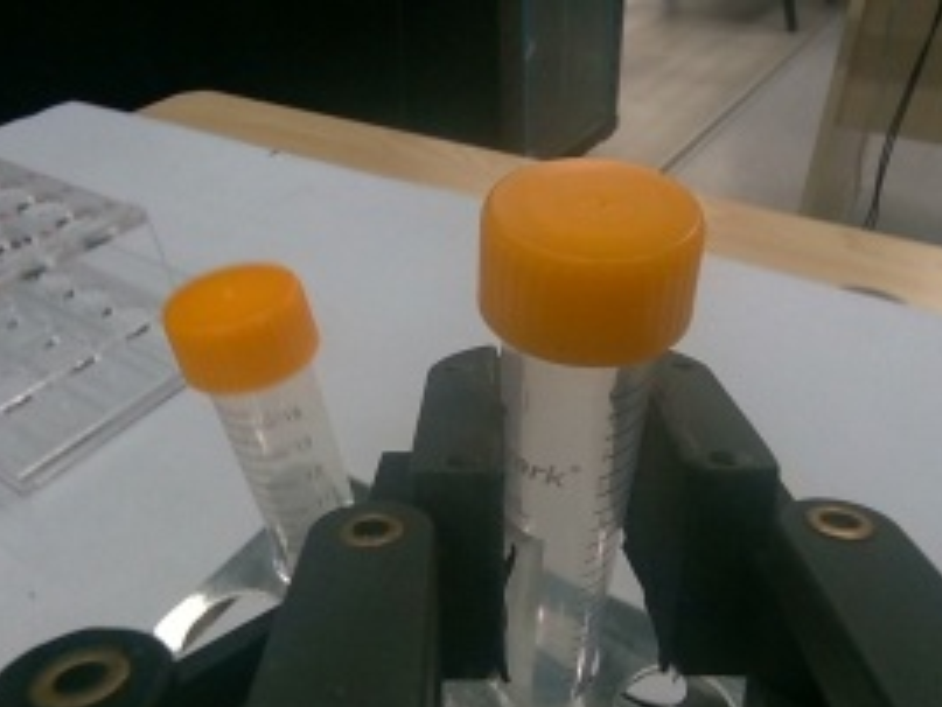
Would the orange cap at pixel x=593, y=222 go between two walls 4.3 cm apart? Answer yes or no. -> yes
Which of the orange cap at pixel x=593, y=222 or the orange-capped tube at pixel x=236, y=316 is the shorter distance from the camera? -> orange cap
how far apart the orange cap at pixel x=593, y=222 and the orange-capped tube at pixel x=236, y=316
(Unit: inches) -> 2.5
